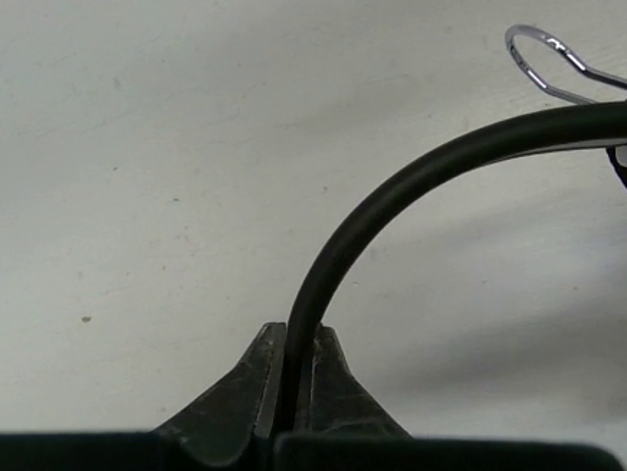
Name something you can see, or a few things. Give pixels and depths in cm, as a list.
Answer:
- black headband (447, 169): 12.0 cm

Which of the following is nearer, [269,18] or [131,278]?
[269,18]

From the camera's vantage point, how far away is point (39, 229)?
38.2 centimetres

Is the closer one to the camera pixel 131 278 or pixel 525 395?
pixel 525 395

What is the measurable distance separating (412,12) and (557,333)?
0.597 ft

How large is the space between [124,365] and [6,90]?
7.84 inches

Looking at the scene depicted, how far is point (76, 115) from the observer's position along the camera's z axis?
0.367m

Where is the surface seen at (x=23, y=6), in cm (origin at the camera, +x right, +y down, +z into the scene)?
(-18.7, -14.7, 37.5)

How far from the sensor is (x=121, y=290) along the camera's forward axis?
365mm

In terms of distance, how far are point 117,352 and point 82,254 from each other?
68 mm

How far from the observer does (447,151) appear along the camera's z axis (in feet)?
0.395

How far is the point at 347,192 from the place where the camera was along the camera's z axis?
0.315 m

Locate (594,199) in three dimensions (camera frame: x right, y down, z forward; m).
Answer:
(0.139, -0.018, 0.277)

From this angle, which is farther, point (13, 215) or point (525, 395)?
point (13, 215)

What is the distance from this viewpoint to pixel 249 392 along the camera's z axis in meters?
0.095

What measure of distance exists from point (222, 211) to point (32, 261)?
14.9cm

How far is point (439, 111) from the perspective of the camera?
0.977 ft

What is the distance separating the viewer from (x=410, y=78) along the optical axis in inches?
11.86
